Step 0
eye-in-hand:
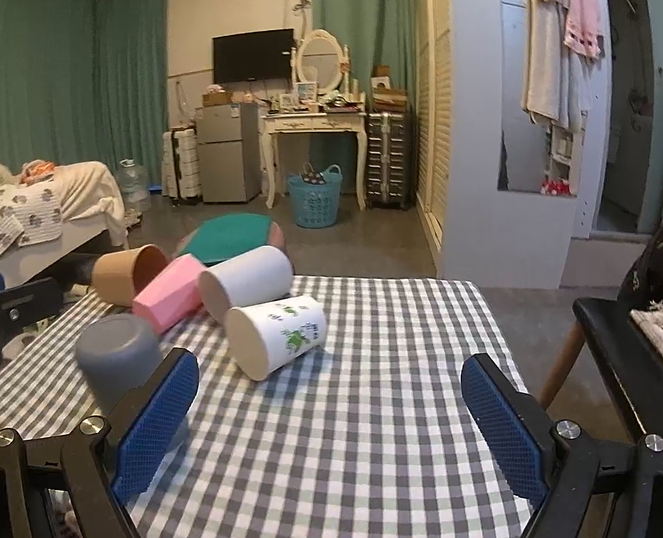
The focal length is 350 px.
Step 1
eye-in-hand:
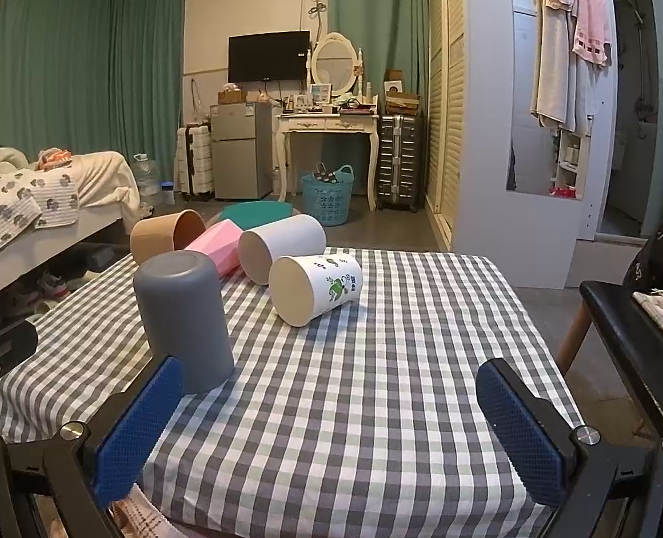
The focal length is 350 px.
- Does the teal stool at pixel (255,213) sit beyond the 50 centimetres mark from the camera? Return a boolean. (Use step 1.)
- true
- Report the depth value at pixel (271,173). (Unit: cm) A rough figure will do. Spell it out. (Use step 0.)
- two hundred sixty centimetres
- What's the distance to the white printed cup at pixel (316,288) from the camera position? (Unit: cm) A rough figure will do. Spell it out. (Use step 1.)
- thirty-two centimetres
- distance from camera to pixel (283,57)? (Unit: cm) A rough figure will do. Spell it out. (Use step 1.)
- two hundred fifty-four centimetres
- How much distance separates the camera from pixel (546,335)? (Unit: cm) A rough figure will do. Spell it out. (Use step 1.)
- one hundred fourteen centimetres
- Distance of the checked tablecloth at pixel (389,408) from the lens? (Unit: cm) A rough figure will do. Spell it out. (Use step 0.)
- twenty-eight centimetres
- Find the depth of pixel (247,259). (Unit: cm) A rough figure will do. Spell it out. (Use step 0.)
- forty-one centimetres
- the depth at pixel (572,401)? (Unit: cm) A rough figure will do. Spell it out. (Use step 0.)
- eighty-four centimetres
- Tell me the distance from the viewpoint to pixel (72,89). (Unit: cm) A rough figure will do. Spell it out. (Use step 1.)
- two hundred thirty-three centimetres
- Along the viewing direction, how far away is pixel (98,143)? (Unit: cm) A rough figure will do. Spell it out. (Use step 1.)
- two hundred ninety centimetres
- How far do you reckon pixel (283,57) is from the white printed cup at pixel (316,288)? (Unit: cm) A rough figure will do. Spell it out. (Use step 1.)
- two hundred eighty-seven centimetres
